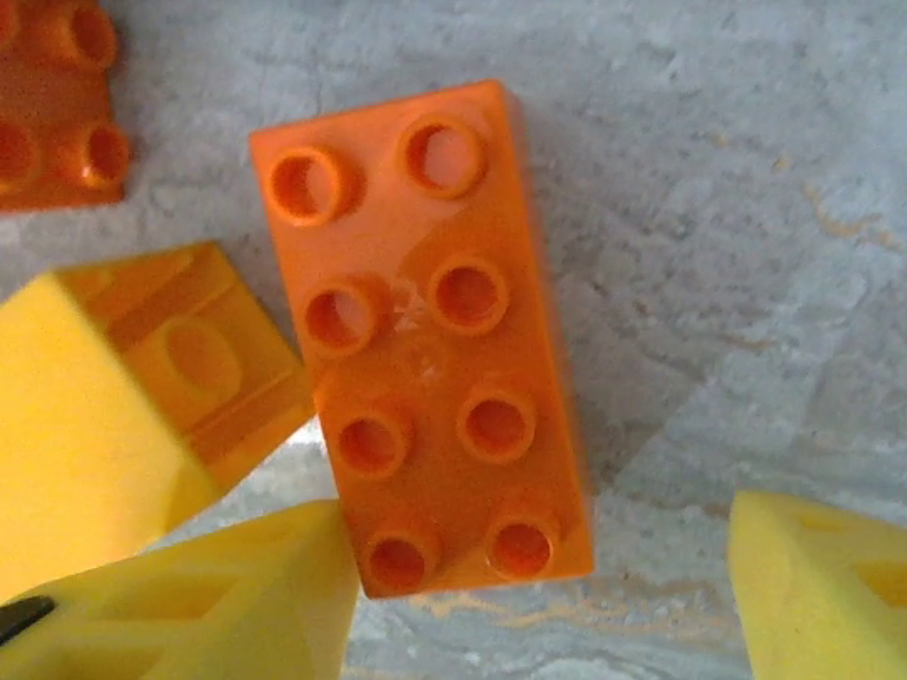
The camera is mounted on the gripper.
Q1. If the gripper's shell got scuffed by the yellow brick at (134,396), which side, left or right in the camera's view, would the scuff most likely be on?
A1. left

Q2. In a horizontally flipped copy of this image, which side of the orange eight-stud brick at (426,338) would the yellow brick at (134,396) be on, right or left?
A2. right

